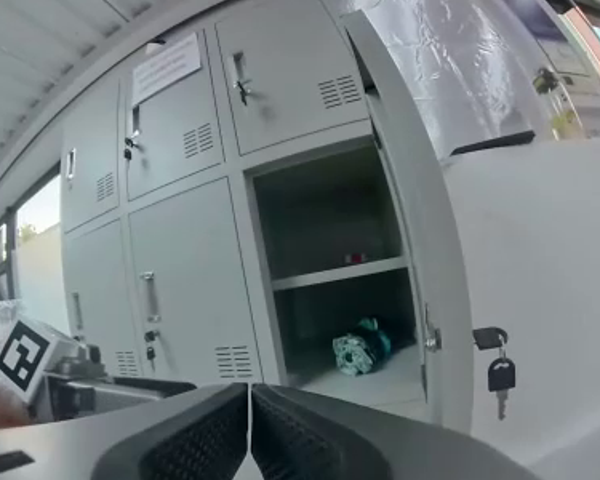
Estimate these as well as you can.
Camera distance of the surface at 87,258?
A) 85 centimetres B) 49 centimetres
B) 49 centimetres
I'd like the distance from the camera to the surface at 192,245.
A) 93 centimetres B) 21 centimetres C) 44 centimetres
C) 44 centimetres
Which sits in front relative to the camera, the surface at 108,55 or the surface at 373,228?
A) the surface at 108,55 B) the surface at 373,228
B) the surface at 373,228
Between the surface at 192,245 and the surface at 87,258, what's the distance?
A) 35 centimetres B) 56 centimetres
A) 35 centimetres
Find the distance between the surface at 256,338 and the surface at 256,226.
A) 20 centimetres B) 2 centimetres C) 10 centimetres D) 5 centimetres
A) 20 centimetres
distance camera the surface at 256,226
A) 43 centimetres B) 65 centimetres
A) 43 centimetres
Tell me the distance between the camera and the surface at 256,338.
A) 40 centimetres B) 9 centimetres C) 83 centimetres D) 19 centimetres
A) 40 centimetres
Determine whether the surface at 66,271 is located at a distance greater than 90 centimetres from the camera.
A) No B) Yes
A) No
